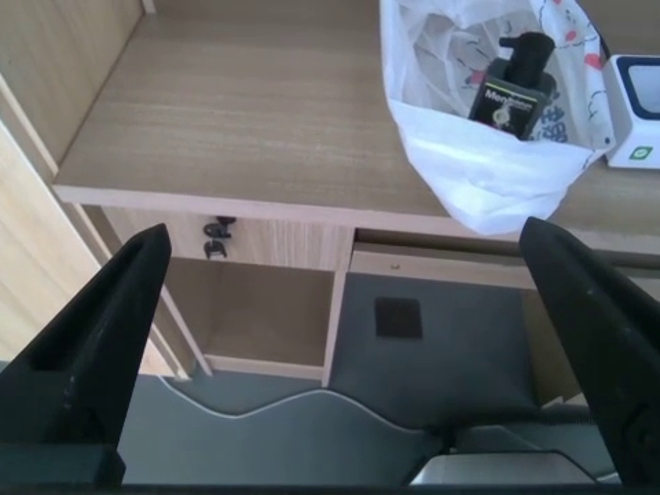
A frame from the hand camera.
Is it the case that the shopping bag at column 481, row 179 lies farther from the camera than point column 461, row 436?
no
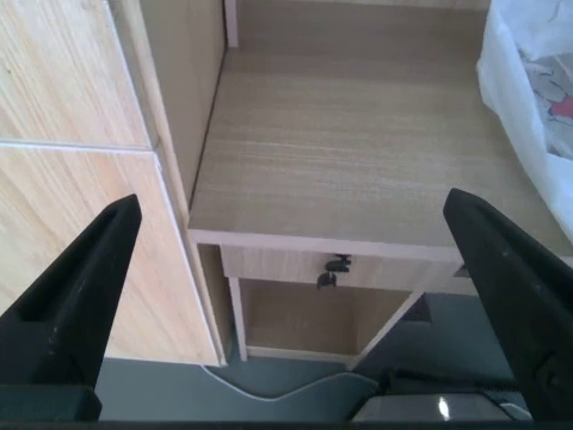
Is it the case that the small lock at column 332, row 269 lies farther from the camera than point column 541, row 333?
yes
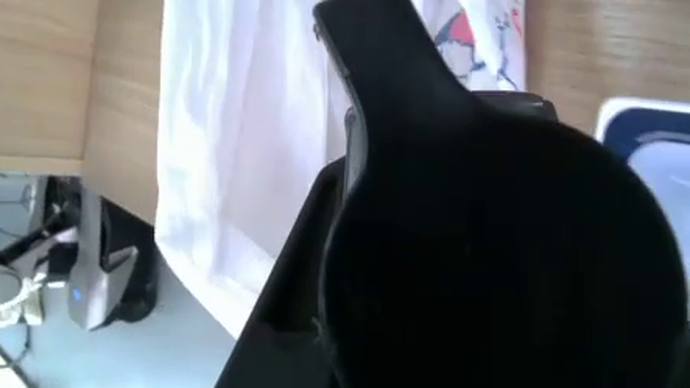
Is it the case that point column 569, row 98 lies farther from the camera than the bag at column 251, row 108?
no
